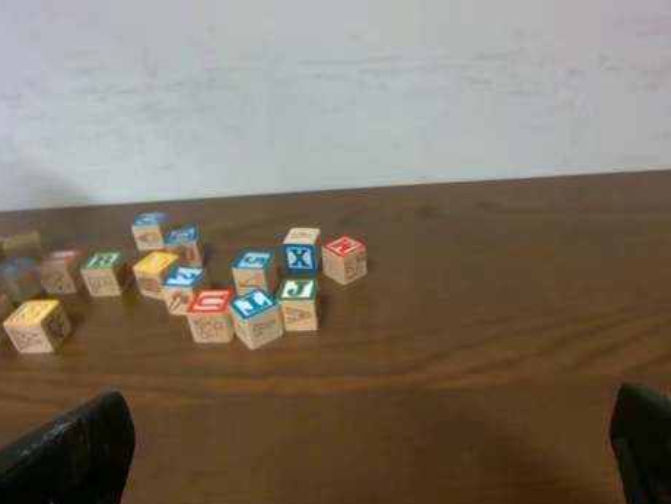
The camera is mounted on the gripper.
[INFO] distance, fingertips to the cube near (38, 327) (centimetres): 36.3
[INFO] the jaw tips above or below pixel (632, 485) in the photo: above
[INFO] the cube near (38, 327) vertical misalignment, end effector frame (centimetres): down by 12.4
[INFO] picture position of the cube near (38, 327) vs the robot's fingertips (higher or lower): higher
